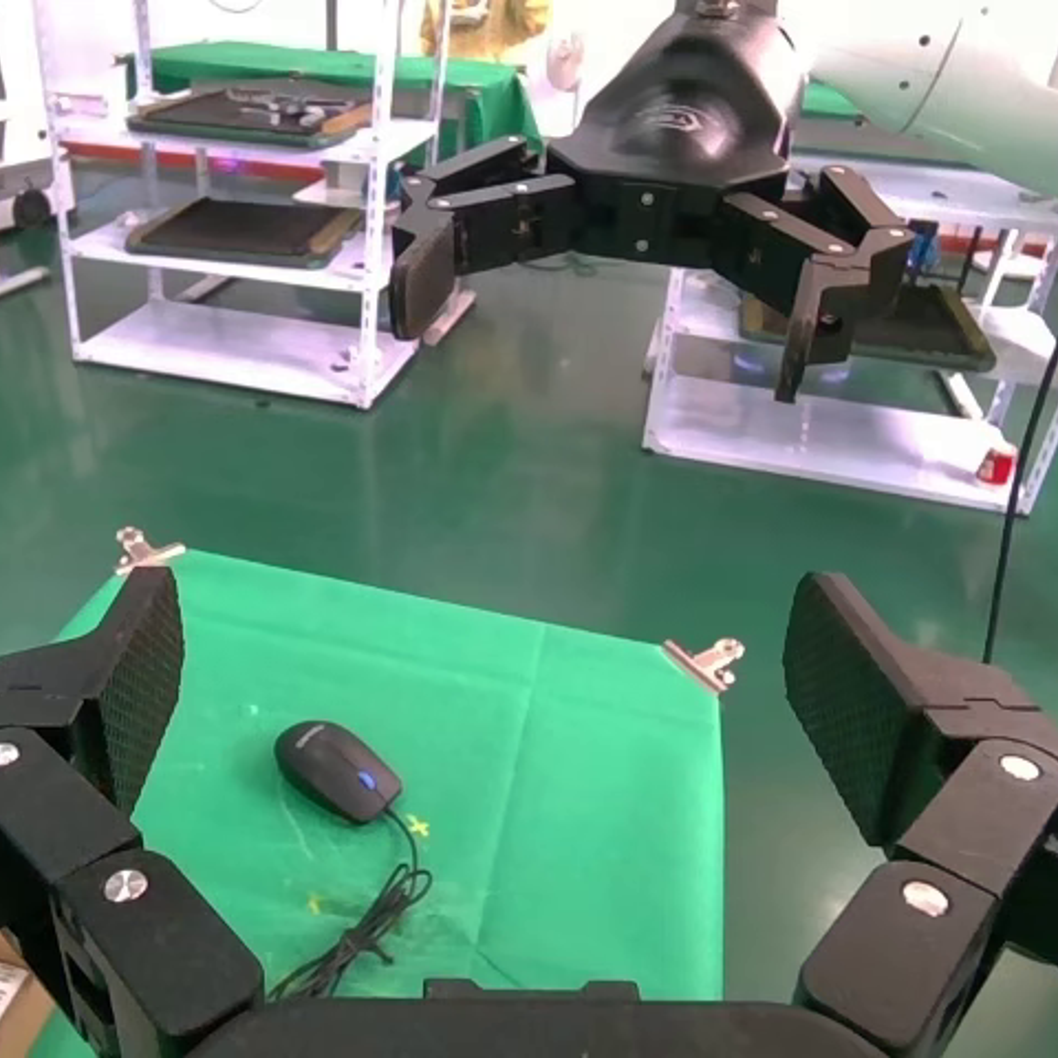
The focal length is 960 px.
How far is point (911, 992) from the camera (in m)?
0.07
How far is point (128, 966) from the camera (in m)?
0.08
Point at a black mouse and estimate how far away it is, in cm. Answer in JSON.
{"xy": [329, 761], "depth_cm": 60.7}
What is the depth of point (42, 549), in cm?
179.7
